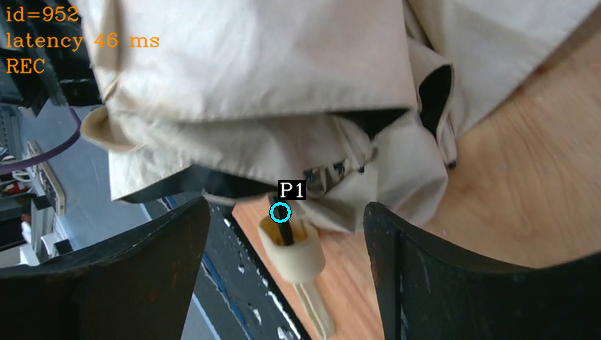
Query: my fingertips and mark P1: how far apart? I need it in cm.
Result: 1.6 centimeters
